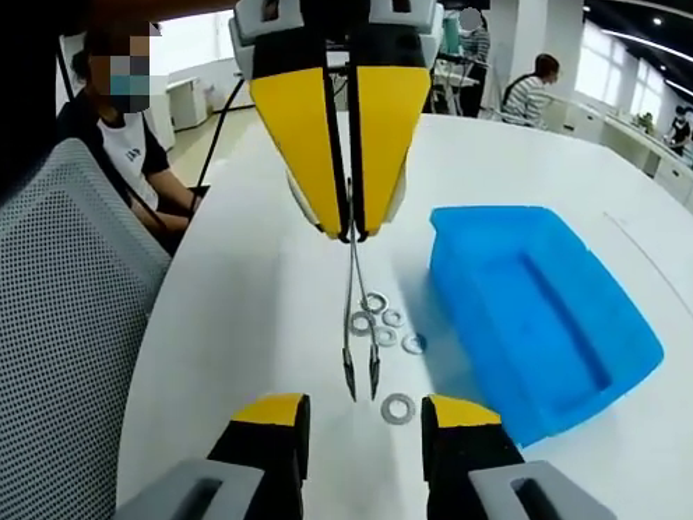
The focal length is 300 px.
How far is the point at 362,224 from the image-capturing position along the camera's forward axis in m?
0.073

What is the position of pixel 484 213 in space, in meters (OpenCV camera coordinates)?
(0.106, -0.037, 0.210)

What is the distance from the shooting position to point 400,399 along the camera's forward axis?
0.153 metres

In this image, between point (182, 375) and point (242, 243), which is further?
point (242, 243)

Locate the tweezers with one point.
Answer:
(348,329)

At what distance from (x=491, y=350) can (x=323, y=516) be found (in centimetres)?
12.4

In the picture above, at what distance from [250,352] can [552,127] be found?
4.397 m

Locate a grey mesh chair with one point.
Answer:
(34, 344)

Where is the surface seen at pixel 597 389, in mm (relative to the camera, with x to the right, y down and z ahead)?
(173, 91, 135)

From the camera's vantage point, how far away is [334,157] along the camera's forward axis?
69 millimetres

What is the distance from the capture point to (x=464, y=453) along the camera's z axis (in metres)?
0.064

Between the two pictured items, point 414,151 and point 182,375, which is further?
point 414,151

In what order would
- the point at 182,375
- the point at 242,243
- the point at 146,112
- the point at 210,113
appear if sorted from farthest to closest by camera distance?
the point at 210,113 > the point at 146,112 > the point at 242,243 > the point at 182,375

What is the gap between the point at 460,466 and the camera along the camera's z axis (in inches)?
2.32

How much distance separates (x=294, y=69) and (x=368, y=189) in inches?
1.61

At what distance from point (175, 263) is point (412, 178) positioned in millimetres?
292

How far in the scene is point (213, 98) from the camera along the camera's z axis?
145.16 inches

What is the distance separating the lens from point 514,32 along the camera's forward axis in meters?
2.800

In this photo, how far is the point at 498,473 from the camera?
0.052 m
